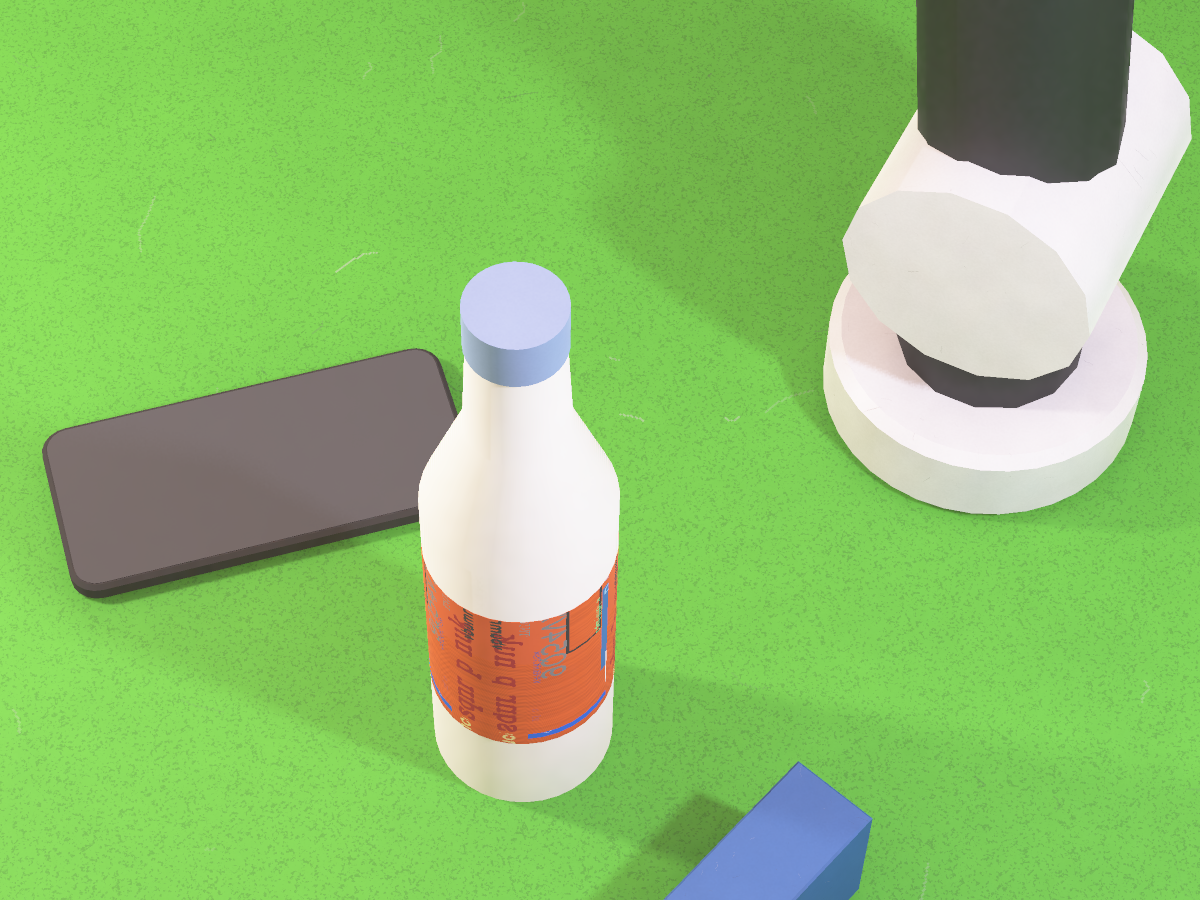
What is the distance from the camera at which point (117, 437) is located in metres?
1.018

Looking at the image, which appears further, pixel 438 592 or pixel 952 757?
pixel 952 757

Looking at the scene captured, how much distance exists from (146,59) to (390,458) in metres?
0.222

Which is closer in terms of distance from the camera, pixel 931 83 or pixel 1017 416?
pixel 931 83

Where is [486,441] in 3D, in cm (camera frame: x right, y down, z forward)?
(-3.2, -0.2, 80.4)

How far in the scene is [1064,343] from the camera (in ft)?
3.031

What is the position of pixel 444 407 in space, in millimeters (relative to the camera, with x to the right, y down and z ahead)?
(-56, -15, 1027)

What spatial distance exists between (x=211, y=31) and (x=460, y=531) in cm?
38.1

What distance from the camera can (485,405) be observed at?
79.1cm

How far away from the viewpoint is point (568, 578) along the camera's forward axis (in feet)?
2.754

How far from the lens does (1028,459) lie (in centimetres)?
98.7

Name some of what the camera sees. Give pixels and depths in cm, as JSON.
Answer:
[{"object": "bottle", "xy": [520, 552], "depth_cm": 82.7}]

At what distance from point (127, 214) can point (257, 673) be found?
8.26 inches

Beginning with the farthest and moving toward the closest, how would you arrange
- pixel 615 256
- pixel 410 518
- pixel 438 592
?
pixel 615 256 > pixel 410 518 > pixel 438 592

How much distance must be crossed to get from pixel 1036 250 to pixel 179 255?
34.5 centimetres

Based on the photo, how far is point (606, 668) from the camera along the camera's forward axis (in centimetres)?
90.8

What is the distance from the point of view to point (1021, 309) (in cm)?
92.1

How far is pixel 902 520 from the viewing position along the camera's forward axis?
1.012 m
